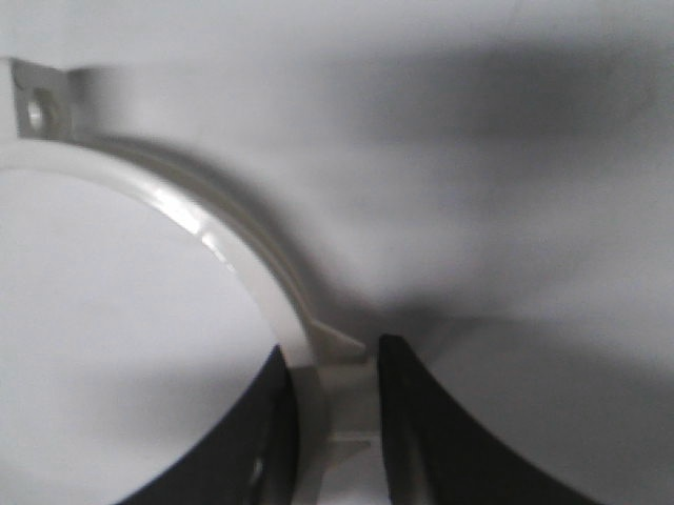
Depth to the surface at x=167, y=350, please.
134 millimeters
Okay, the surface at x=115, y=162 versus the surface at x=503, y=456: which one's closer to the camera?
the surface at x=503, y=456
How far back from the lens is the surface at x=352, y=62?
118 millimeters
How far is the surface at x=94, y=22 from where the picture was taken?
121 millimeters
